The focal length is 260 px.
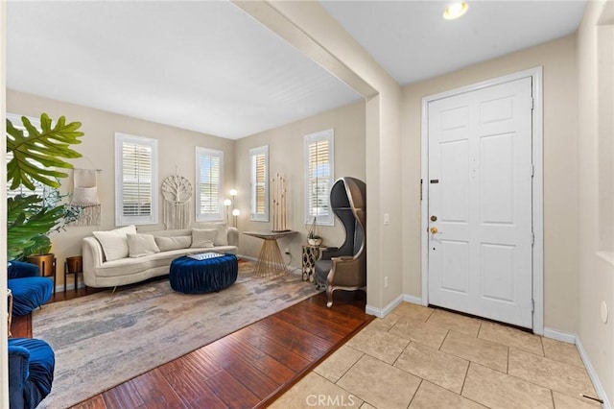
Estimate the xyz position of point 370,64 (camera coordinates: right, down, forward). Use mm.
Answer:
(660, -1443, 2703)

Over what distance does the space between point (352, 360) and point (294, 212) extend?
120 inches

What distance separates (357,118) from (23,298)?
14.7ft

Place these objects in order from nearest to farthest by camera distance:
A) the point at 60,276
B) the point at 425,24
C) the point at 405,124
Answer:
1. the point at 425,24
2. the point at 405,124
3. the point at 60,276

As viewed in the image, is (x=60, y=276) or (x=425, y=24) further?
(x=60, y=276)

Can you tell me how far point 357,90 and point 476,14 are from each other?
1121 mm

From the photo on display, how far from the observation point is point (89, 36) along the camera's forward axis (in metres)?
2.43

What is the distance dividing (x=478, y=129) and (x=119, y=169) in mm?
5264

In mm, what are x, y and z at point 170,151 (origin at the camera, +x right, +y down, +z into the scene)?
(-2656, -1034, 5078)

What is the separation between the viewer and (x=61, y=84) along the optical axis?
3.33 meters

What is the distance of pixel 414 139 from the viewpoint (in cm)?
318

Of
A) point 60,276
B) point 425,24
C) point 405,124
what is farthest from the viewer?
point 60,276

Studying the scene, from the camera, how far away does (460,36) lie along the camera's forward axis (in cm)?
237

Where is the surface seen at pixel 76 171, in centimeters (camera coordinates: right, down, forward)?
(-350, -50, 396)

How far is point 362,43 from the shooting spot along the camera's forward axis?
2510mm

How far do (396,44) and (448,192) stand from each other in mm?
1641

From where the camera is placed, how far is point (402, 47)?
254cm

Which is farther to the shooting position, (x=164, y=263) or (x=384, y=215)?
(x=164, y=263)

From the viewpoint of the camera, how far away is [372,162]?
9.59ft

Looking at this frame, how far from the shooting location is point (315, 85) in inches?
136

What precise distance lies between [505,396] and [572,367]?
0.78m

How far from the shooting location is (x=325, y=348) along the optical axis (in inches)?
89.4

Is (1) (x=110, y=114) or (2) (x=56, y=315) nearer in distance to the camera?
(2) (x=56, y=315)
